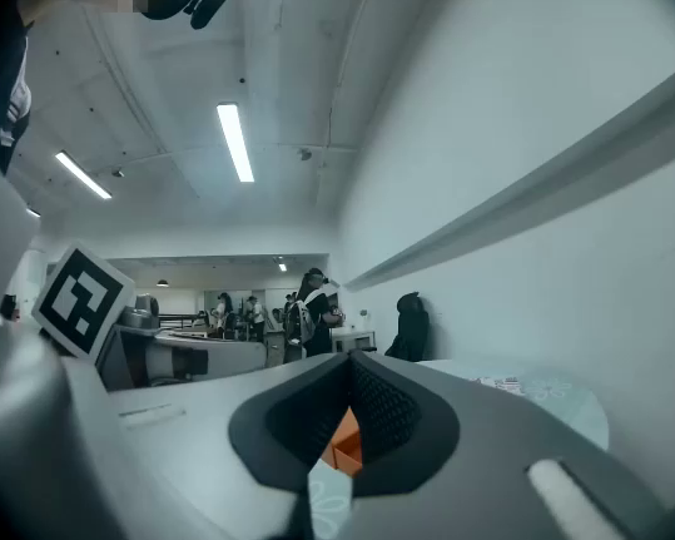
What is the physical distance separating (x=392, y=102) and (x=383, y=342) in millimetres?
2486

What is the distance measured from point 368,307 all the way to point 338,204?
2.008 metres

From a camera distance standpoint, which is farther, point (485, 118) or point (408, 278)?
point (408, 278)

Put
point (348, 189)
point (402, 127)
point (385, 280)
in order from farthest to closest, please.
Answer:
point (348, 189), point (385, 280), point (402, 127)

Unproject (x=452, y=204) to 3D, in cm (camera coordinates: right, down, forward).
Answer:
(60.3, -34.3, 85.9)

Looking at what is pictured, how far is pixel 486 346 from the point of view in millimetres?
810

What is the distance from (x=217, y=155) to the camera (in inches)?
89.20

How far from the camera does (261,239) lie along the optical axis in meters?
3.350

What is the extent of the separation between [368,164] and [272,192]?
6.675ft

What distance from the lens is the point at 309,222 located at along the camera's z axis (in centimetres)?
360.6

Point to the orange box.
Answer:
(345, 440)

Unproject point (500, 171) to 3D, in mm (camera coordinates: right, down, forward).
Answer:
(665, -409, 562)

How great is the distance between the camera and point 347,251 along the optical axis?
9.568 feet

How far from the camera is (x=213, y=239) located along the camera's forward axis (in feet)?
10.296

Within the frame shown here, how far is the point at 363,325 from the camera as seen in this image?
98.83 inches

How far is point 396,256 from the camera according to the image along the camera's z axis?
1526mm

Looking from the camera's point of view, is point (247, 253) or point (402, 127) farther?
point (247, 253)

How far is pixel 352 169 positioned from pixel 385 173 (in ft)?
3.671
